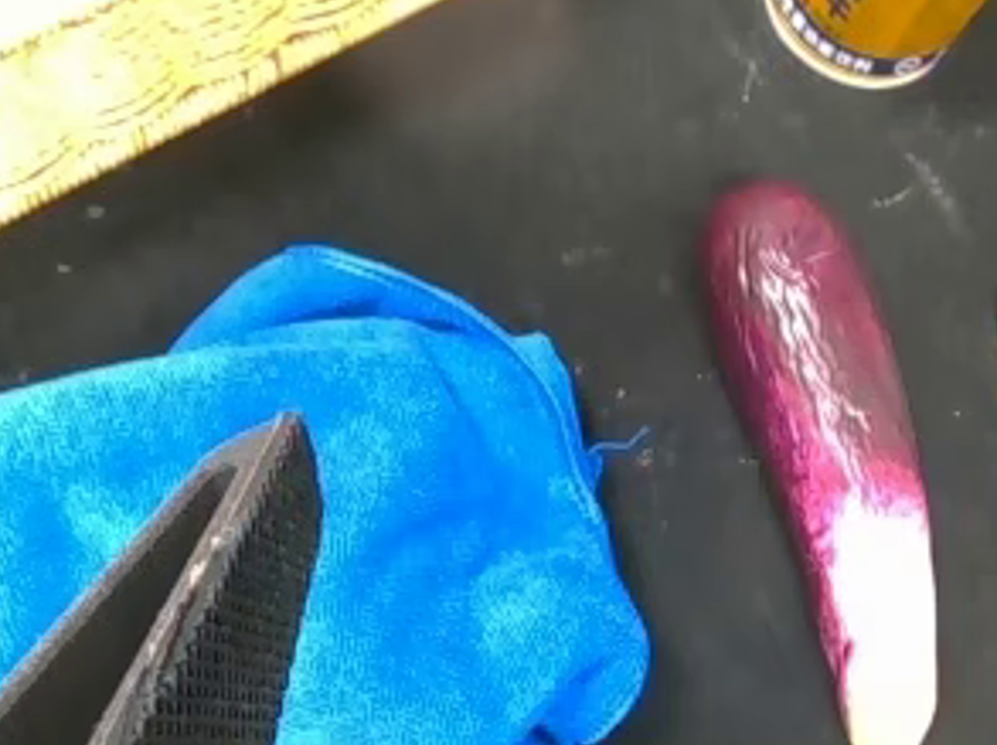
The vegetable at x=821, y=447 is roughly 3.5 cm across.
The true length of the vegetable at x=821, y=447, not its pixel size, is 15.1 cm.
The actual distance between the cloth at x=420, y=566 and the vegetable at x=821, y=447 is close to 10.5 cm.
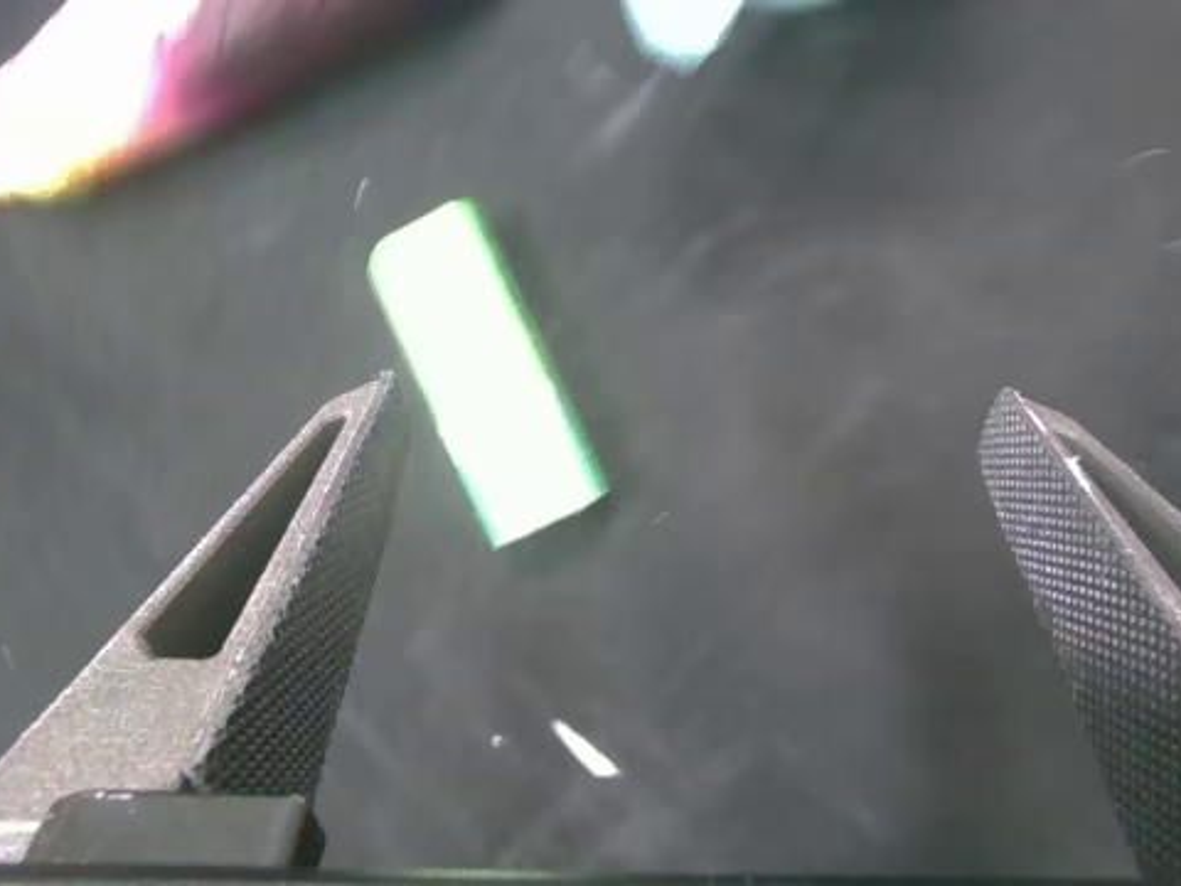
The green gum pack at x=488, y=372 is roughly 3.1 cm across.
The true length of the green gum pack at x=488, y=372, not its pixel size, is 8.2 cm.
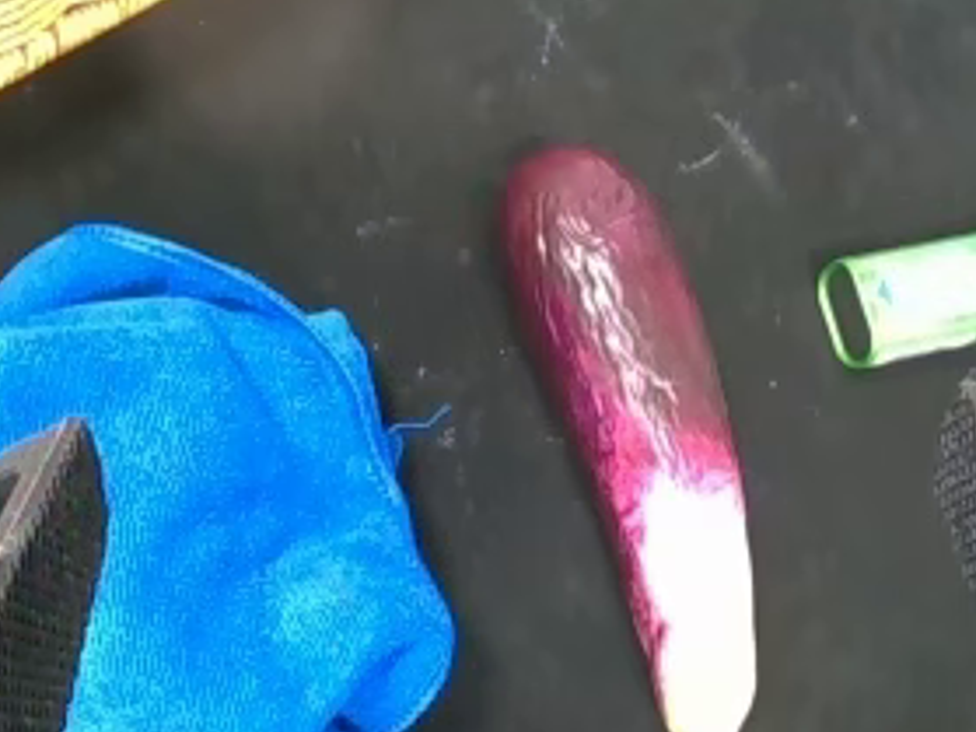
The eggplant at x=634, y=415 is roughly 3.5 cm across.
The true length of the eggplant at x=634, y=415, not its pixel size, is 14.9 cm.
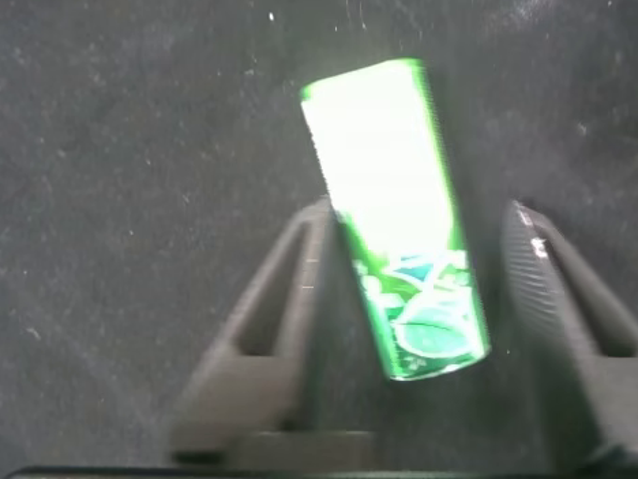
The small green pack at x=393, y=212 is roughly 2.8 cm across.
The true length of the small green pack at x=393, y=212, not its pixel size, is 7.7 cm.
